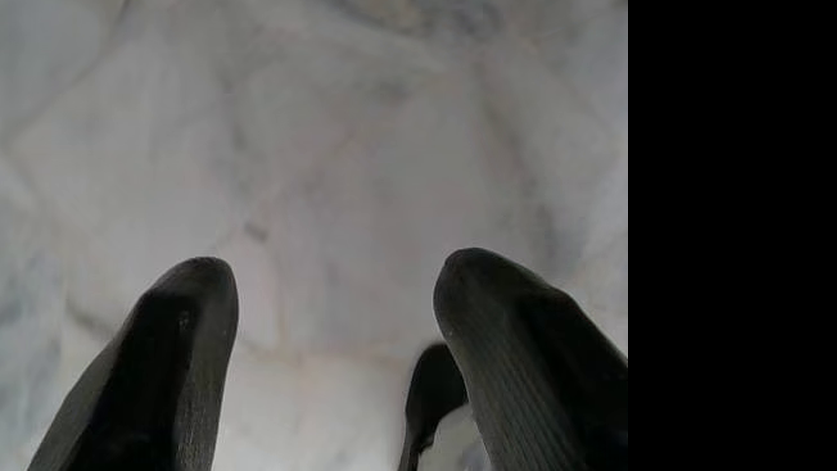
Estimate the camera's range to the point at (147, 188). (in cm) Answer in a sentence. The point at (147, 188) appears at a camera distance of 71.3 centimeters.
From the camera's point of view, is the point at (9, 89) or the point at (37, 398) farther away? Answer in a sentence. In terms of distance to the camera, between the point at (37, 398) and the point at (9, 89) the larger belongs to the point at (9, 89).
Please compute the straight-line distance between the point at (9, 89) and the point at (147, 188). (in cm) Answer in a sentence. The actual distance between the point at (9, 89) and the point at (147, 188) is close to 30.3 centimeters.
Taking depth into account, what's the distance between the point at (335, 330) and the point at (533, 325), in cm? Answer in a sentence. The segment joining the point at (335, 330) and the point at (533, 325) has a length of 59.5 centimeters.
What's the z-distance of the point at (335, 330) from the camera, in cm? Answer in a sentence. The point at (335, 330) is at a depth of 65.5 centimeters.
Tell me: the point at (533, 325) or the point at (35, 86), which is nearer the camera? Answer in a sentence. Depth-wise, of the point at (533, 325) and the point at (35, 86), the nearer is the point at (533, 325).
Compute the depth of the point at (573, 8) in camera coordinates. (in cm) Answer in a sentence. The depth at the point at (573, 8) is 77.8 centimeters.
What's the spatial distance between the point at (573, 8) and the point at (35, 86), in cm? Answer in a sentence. Taking depth into account, the point at (573, 8) and the point at (35, 86) are 82.0 centimeters apart.
